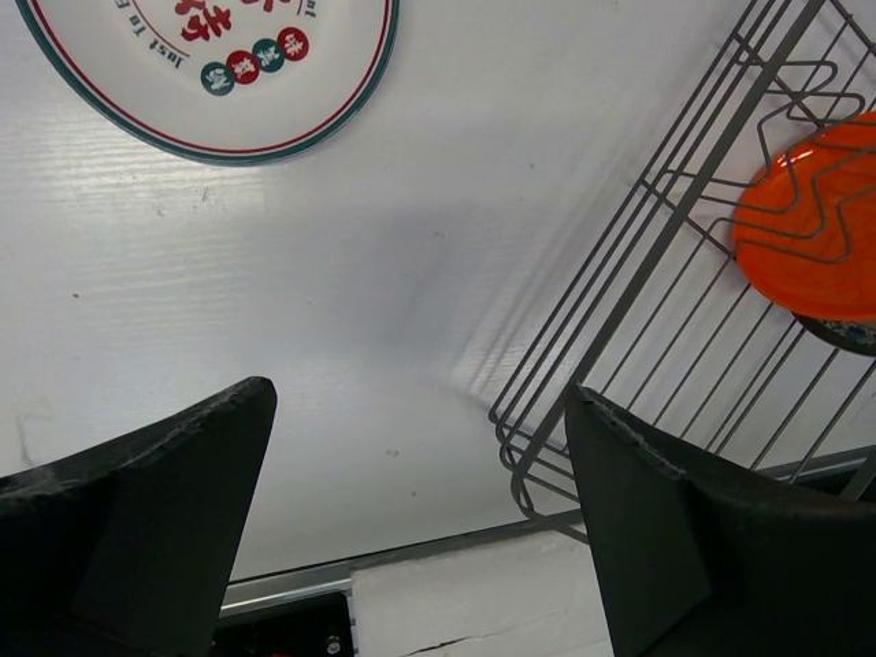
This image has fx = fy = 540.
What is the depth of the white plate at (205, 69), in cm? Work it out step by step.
Physical size ~ 15.1 cm
Opposite edges: (70, 82), (377, 82)
Size in the image = 377 - 70 = 307 px
Distance from the camera = focal length * physical size / size in the image = 540 * 15.1 / 307 = 26.6 cm
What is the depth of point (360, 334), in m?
0.36
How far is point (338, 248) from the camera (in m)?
0.34
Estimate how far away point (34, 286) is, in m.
0.30
